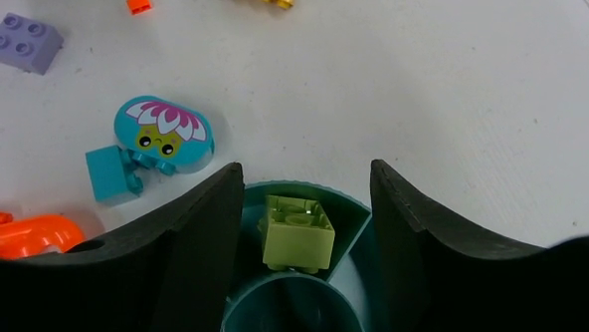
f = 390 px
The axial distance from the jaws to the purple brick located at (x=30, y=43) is 131mm.
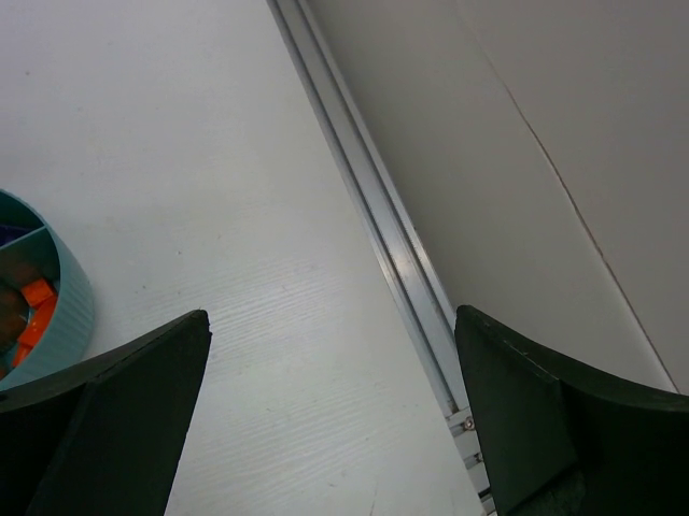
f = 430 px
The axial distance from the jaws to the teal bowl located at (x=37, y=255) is 100mm.
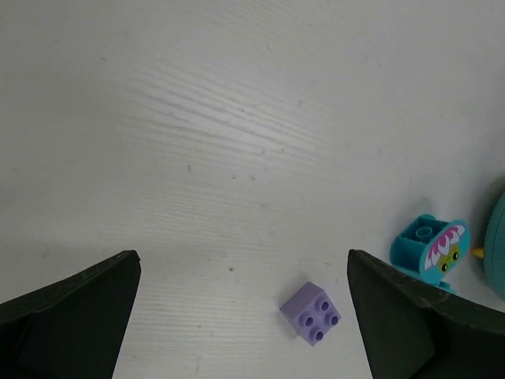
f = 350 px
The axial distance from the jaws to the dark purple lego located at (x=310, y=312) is 23mm.
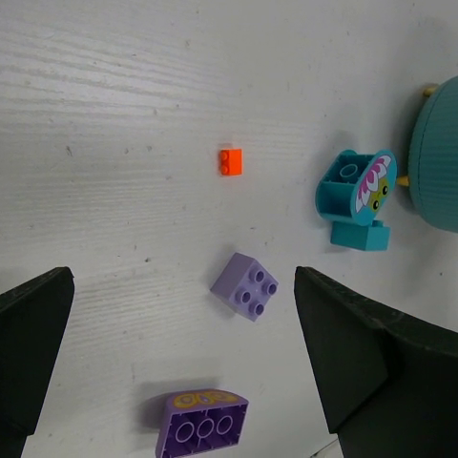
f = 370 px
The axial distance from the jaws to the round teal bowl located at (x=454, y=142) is 157mm.
